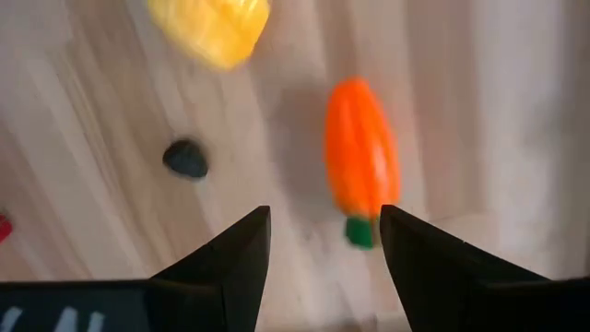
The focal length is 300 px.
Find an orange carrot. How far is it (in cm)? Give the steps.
Location: (362, 159)
Edges: (352, 77), (371, 248)
Apparent span = sqrt((371 - 352)^2 + (248 - 77)^2) = 172 px
Physical span ≈ 9.1 cm
Distance = focal length * physical span / apparent span = 300 * 9.1 / 172 = 15.9 cm
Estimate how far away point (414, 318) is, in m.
0.08
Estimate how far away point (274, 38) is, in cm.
16.3
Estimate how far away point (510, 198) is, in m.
0.18
